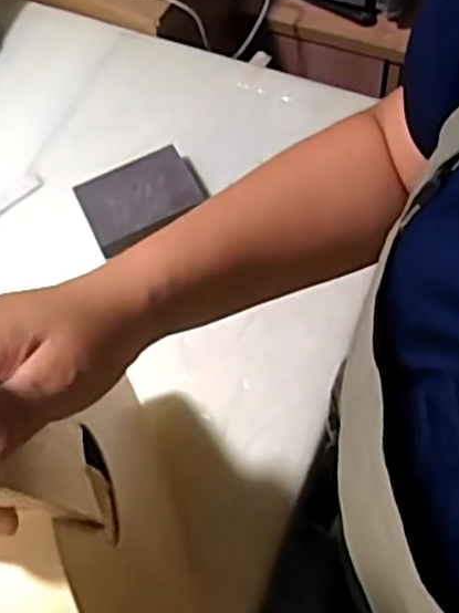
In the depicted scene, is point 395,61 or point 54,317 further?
point 395,61

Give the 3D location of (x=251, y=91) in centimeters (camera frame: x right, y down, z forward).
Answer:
(2.2, -21.2, 72.4)

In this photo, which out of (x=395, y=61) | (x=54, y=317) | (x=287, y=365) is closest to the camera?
(x=54, y=317)

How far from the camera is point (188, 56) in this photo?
0.745 metres

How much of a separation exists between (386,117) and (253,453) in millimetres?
292

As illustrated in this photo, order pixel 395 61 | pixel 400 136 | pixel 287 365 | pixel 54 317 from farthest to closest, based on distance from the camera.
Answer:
pixel 395 61 > pixel 287 365 > pixel 400 136 > pixel 54 317

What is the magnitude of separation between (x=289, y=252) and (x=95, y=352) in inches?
4.78

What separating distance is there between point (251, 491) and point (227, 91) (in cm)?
37.4

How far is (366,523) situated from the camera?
0.979ft

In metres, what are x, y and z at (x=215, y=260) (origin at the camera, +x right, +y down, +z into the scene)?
(-0.006, -0.022, 0.343)

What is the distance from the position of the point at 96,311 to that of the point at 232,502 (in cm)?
31.9

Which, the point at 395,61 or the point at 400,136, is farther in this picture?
the point at 395,61

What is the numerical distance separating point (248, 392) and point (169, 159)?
0.216 meters

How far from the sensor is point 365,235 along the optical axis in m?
0.387

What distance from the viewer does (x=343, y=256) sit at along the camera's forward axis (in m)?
0.389

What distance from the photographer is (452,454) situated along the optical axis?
25.4 cm

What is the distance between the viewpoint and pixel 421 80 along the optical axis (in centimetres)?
36.4

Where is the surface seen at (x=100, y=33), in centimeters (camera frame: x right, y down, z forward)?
(-13.3, -28.2, 76.7)

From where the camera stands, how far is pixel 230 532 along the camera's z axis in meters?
0.566

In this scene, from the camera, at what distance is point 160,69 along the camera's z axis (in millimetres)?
738

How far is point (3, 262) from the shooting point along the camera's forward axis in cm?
66.0

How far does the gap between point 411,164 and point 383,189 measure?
0.020 metres

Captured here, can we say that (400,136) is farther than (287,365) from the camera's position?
No
